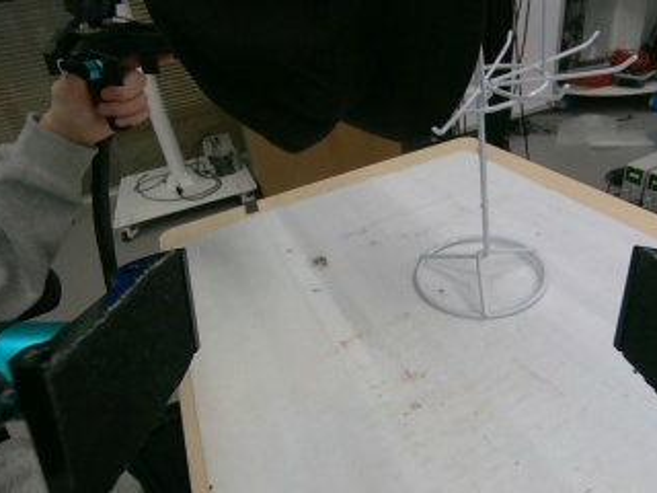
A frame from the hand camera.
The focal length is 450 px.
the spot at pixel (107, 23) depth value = 478 millimeters
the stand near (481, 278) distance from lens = 439 millimeters
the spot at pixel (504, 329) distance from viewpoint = 402 millimeters
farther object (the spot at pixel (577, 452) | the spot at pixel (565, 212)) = the spot at pixel (565, 212)
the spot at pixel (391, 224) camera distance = 595 millimeters
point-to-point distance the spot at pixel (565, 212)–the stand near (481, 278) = 196 millimeters
